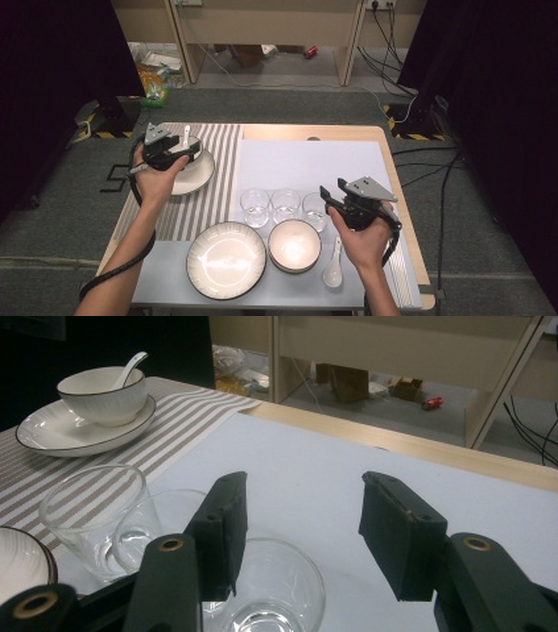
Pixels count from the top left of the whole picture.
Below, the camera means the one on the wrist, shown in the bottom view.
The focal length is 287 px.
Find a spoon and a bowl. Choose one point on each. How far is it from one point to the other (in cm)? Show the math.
Spoon: pixel (128, 369), depth ≈ 44.8 cm
Bowl: pixel (103, 395), depth ≈ 37.7 cm
Gap in the image plane ≈ 6.1 cm
Depth gap = 44.8 − 37.7 = 7.1 cm
Straight-line distance = √(gap in the image plane² + depth gap²) = √(6.1² + 7.1²) = 9.4 cm
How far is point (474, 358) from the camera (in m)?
1.32
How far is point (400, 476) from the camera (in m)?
0.36
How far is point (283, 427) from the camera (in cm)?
45.1
